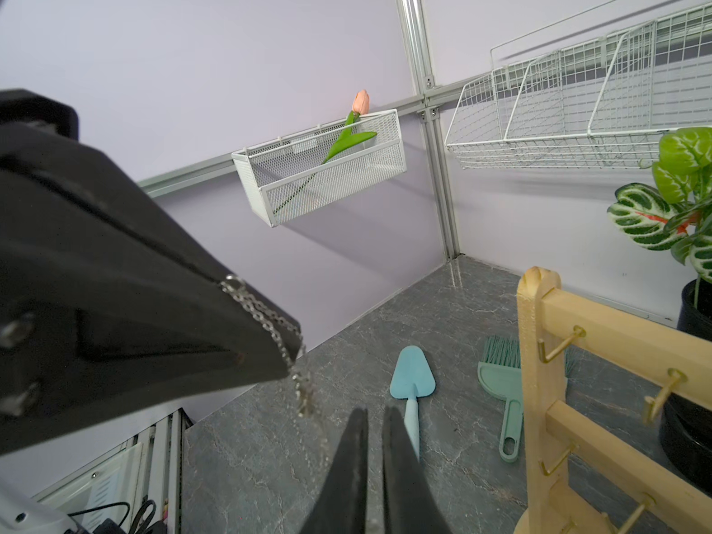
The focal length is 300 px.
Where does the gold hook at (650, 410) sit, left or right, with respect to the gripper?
Right.
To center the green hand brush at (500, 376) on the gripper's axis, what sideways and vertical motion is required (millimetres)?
Right 191 mm, down 268 mm.
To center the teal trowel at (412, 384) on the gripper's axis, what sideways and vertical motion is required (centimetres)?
Right 6.3 cm, down 29.9 cm.
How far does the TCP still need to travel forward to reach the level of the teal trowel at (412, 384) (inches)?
11.2 in.
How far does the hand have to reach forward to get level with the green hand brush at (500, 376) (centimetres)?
27.1 cm.
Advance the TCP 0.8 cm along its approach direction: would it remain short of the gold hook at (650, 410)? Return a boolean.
True
